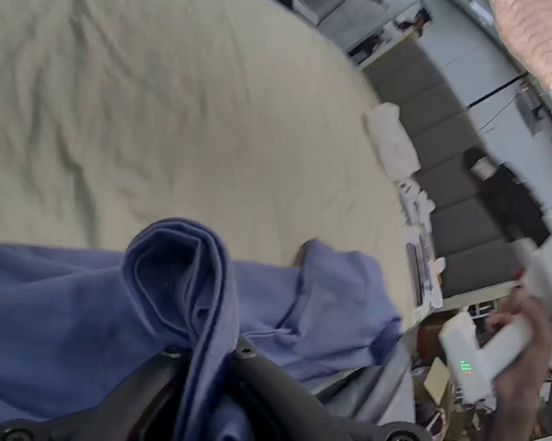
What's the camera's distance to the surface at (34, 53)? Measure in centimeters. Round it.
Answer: 13 cm
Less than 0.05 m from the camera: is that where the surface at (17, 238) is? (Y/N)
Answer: N
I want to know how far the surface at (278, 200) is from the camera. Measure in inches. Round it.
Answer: 12 in
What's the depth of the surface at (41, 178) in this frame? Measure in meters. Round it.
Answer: 0.12 m
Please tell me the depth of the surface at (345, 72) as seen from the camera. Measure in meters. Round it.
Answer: 0.87 m
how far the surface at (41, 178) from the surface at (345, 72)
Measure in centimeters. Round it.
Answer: 100 cm
